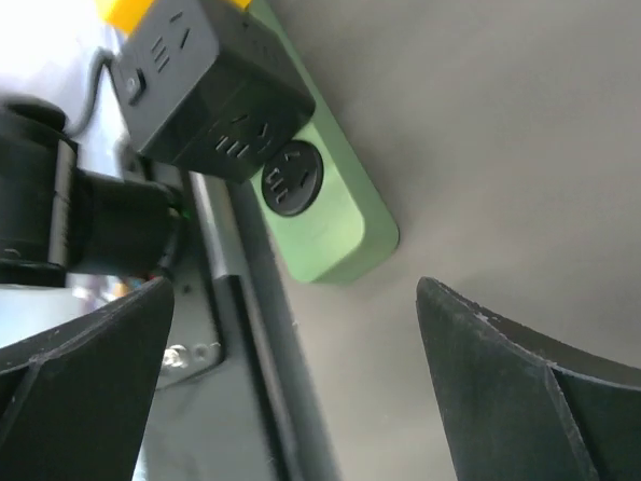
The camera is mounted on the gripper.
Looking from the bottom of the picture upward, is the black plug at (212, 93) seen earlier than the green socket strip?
No.
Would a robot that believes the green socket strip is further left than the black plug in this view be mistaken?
Yes.
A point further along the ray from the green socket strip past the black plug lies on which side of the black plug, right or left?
Left.
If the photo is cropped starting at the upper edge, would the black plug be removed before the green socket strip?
Yes.
